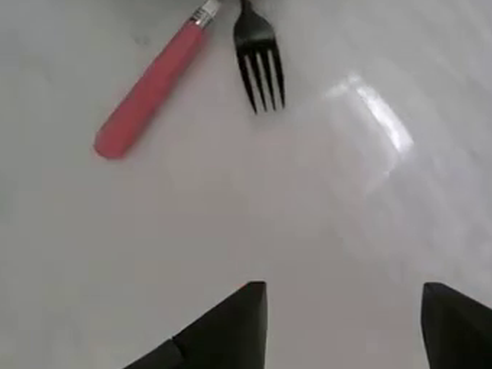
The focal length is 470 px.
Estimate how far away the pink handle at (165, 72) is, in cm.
28.5
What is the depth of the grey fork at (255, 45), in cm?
27.7
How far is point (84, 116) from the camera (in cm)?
28.9
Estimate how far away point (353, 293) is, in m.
0.28
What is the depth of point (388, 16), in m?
0.29
